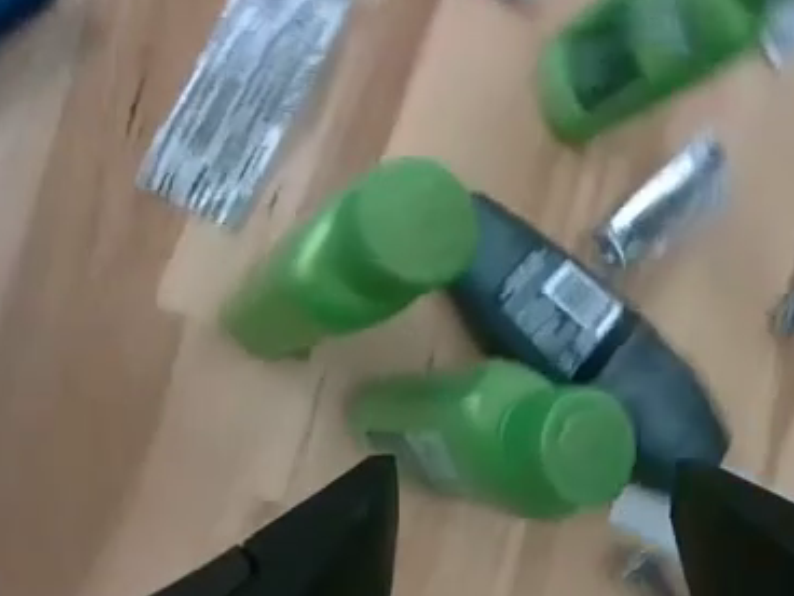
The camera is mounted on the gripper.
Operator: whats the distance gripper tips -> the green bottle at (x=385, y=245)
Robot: The straight-line distance between the gripper tips and the green bottle at (x=385, y=245) is 2 inches.
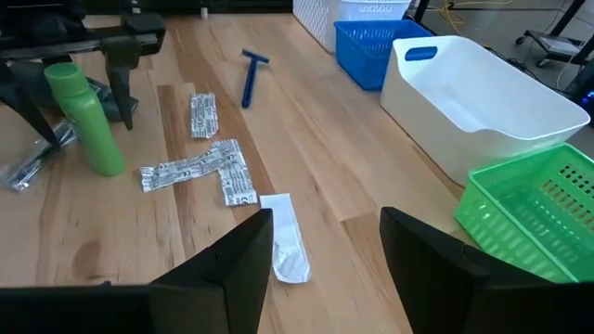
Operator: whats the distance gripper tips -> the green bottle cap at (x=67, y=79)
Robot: The straight-line distance between the gripper tips and the green bottle cap at (x=67, y=79) is 9 inches.
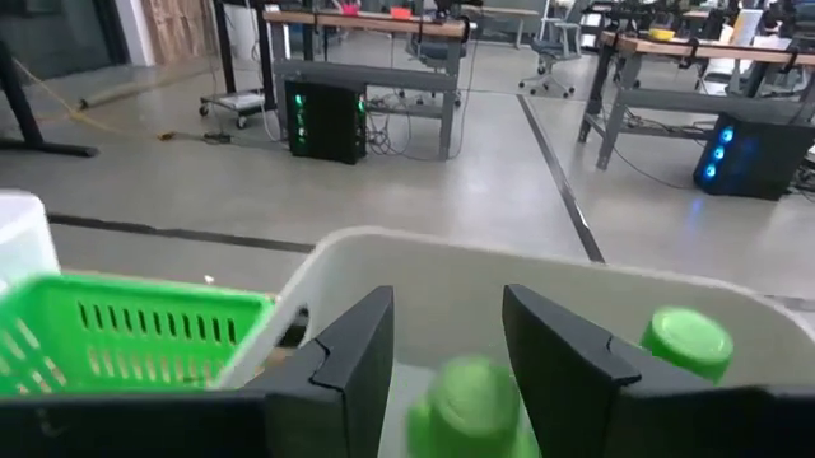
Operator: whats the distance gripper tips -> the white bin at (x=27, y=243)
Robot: The straight-line distance between the gripper tips and the white bin at (x=27, y=243) is 8 inches.
